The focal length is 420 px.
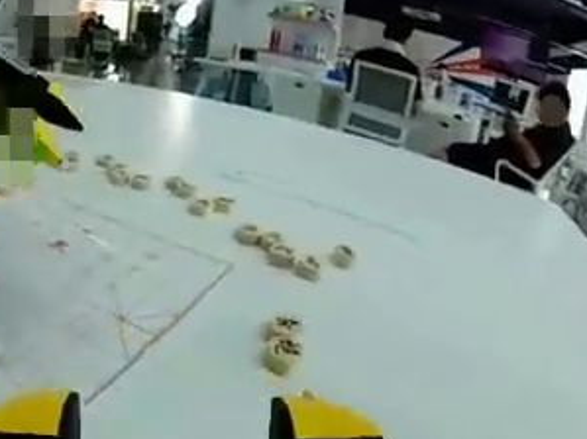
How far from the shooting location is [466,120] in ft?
9.521

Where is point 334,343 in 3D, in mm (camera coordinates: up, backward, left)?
(-93, -305, -34)

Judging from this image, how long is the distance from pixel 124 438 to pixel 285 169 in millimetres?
538

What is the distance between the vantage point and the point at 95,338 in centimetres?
24.2

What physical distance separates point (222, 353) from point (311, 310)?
0.095m

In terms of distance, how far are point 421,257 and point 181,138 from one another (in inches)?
19.04

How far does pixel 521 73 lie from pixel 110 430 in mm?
3224

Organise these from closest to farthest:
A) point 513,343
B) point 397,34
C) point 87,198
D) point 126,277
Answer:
1. point 126,277
2. point 513,343
3. point 87,198
4. point 397,34

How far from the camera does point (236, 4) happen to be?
452.8cm

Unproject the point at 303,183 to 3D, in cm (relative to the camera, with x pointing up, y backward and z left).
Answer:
(5.5, -63.2, -1.6)

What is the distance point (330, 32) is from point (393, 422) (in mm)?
4023

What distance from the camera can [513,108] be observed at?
2.765 metres

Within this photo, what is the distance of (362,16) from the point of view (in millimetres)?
5042

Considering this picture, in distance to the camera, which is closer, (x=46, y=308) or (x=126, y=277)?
(x=46, y=308)

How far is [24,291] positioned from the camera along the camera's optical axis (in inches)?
10.21

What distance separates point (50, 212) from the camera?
37.4 centimetres

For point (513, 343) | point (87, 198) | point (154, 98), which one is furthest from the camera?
point (154, 98)

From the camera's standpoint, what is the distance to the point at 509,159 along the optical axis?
213.8 cm

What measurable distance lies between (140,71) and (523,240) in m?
4.976

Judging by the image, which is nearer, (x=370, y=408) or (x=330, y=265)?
(x=370, y=408)

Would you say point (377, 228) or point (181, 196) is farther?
point (377, 228)

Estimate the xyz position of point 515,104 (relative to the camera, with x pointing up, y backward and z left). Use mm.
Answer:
(806, -2743, -1741)

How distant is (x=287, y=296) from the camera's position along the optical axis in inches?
13.67
